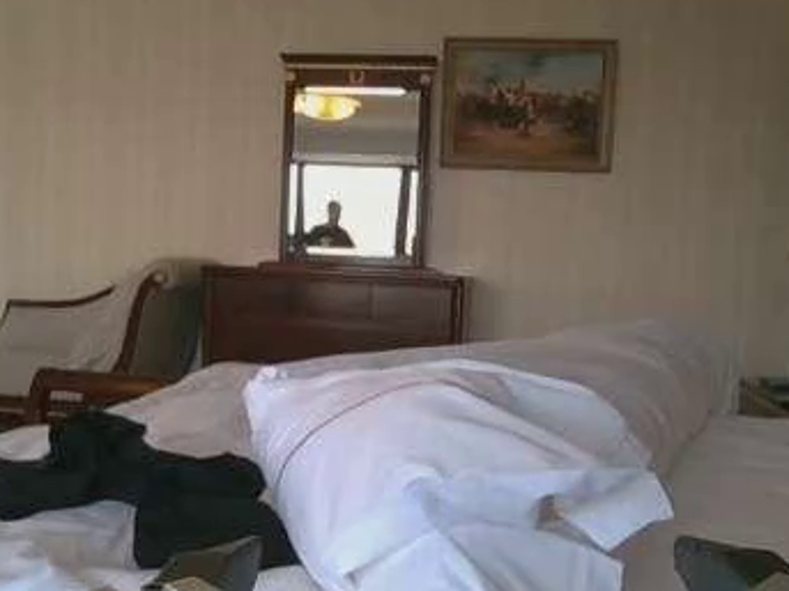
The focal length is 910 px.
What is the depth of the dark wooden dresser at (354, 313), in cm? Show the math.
Real size ≈ 113.6 cm
Edges: (203, 313), (463, 313)
Apparent size = 463 - 203 = 260 px
Depth = focal length · real size / apparent size = 910 · 113.6 / 260 = 397.6 cm
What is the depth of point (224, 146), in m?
4.365
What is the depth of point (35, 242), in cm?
450.6
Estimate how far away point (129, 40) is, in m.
4.369
